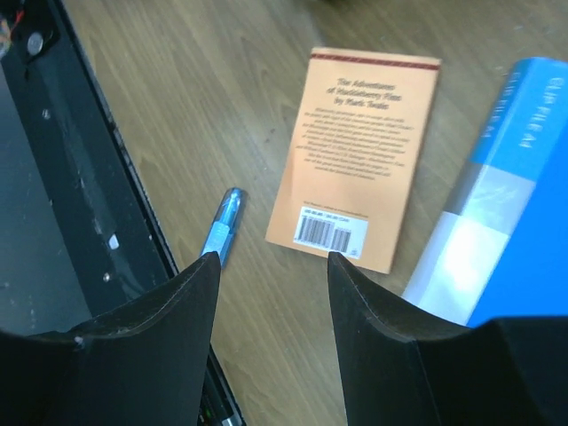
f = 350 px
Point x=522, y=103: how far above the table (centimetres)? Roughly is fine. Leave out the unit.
2
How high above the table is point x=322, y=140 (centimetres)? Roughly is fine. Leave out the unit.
2
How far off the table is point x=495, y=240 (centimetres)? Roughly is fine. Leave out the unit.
2
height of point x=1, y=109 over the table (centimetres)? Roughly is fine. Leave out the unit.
0
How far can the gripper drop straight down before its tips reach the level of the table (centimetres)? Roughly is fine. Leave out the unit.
17
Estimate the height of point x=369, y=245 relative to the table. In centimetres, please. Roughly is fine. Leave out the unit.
2
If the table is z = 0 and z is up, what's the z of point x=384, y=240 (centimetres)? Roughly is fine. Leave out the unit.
2
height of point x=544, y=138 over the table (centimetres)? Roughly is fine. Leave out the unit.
2
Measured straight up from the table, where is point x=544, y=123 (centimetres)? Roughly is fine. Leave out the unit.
2
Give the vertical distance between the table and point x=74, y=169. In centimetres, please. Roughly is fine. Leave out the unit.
0
